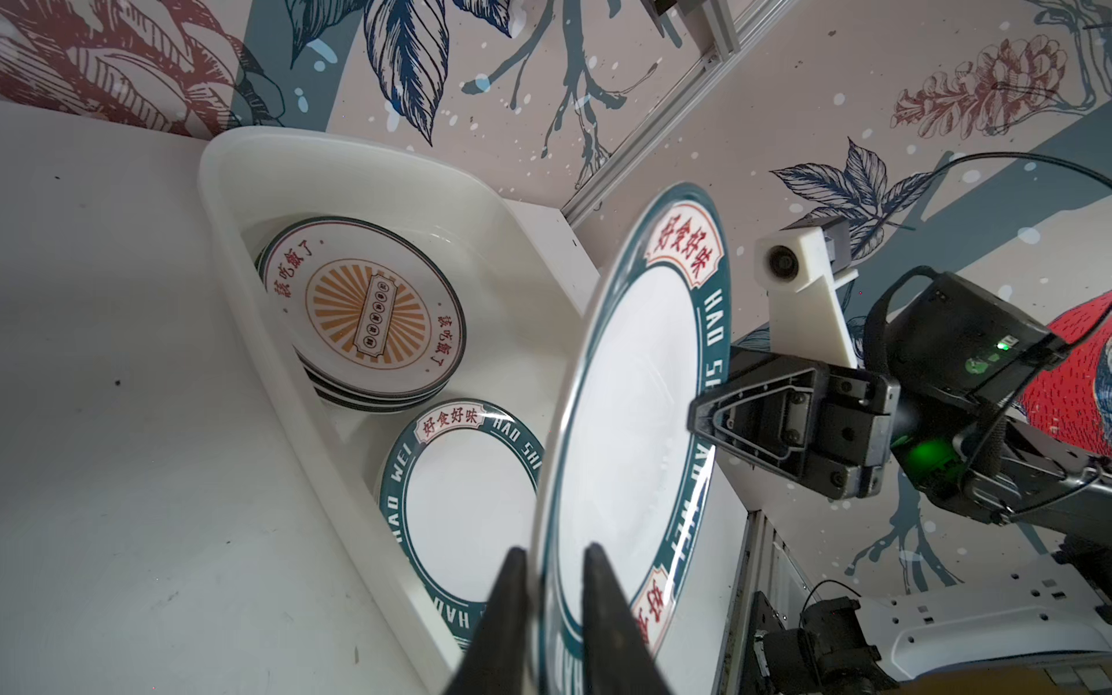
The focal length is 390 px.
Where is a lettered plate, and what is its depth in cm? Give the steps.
Pixel: (368, 302)
Edge pixels: (323, 217), (415, 400)
Size in the image = sqrt((415 - 323)^2 + (400 - 217)^2) = 205 px
Actual size ≈ 18.2 cm
Distance = focal length * actual size / size in the image = 390 * 18.2 / 205 = 34.6 cm
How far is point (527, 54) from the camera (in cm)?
51.5
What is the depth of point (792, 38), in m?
0.657
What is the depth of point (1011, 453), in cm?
26.6
